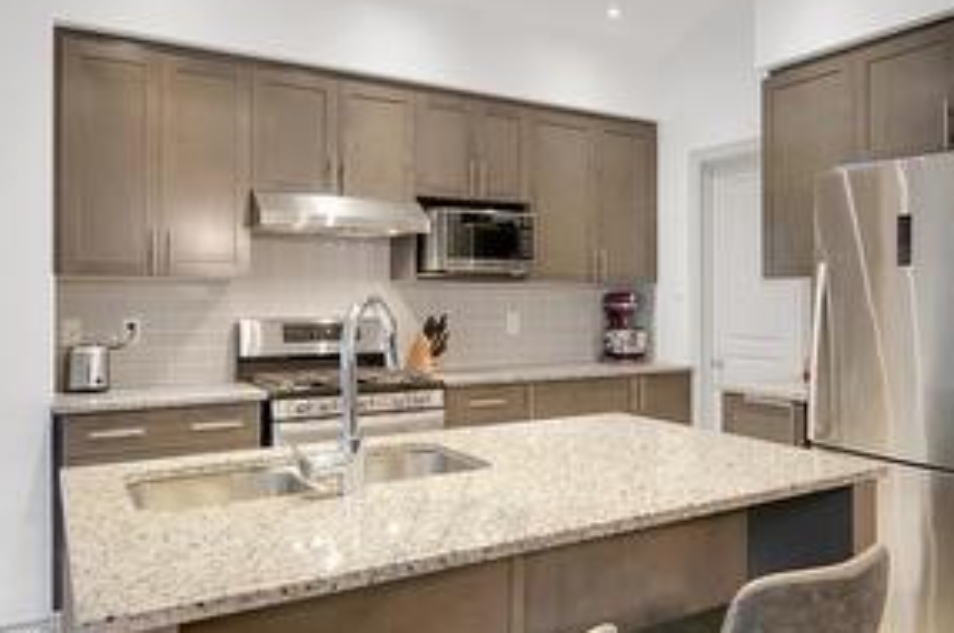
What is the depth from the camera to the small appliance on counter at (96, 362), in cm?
340.4
